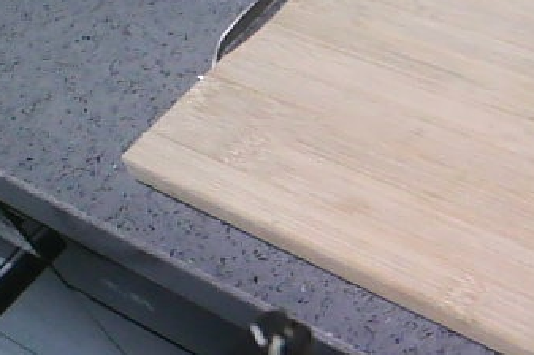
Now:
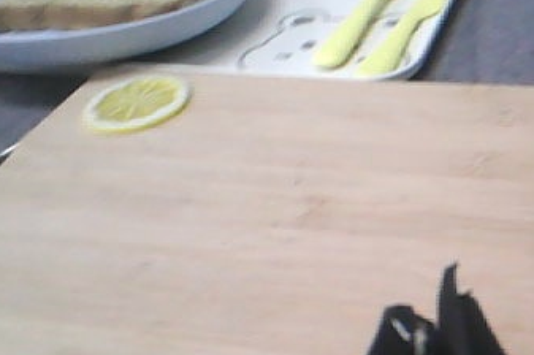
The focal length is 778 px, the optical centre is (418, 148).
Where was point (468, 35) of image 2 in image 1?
out of view
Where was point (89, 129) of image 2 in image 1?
out of view
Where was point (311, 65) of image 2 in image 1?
out of view
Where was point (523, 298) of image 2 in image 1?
out of view
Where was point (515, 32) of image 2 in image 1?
out of view
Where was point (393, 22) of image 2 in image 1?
out of view
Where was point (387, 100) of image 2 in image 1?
out of view
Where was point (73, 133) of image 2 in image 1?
out of view
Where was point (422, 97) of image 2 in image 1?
out of view
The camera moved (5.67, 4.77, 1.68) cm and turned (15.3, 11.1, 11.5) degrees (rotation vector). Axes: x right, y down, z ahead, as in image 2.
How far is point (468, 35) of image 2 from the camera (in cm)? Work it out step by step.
Match in image 1: out of view, so can't triangulate
Estimated depth ≈ 53.4 cm
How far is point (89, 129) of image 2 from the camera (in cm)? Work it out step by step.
Match in image 1: out of view, so can't triangulate
Estimated depth ≈ 43.9 cm
